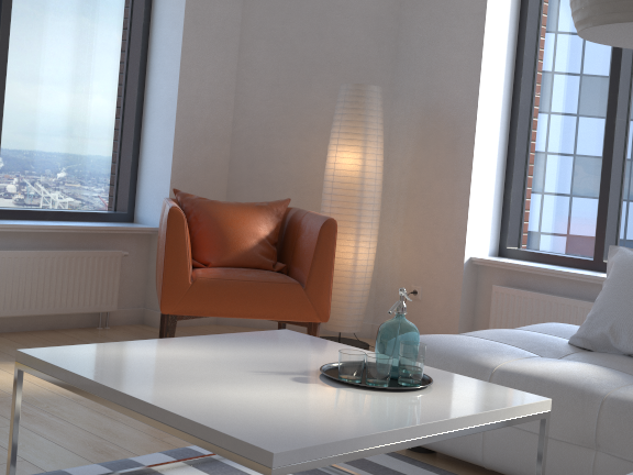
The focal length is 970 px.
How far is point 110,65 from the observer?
234 inches

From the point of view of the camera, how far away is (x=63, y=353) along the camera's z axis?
111 inches

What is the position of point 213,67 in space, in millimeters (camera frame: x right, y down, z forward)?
(-634, -1049, 5949)

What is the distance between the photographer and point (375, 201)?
18.7 ft

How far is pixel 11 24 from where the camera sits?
17.9ft

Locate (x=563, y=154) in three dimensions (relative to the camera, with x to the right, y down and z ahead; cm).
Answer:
(146, -49, 581)

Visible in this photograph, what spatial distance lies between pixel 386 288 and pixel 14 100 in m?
2.52

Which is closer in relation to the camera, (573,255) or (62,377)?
(62,377)

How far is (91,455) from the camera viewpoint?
3.34 meters

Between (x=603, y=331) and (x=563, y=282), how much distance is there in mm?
1674

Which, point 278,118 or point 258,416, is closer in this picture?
point 258,416

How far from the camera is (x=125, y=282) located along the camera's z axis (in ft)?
19.2

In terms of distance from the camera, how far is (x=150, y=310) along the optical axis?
5.91 metres

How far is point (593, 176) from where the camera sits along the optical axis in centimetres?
568

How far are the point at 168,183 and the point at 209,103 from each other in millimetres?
564

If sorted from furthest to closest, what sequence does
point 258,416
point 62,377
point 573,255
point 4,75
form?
point 573,255 > point 4,75 > point 62,377 > point 258,416

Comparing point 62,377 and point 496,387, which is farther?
point 496,387

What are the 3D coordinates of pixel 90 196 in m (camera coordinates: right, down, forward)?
(-1.40, -0.25, 5.97)

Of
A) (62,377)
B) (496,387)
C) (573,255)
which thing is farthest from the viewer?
(573,255)

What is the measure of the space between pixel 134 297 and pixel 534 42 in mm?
2880

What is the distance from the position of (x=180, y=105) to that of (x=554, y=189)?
2.28 meters

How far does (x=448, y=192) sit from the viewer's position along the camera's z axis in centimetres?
581

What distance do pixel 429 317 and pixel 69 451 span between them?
298cm
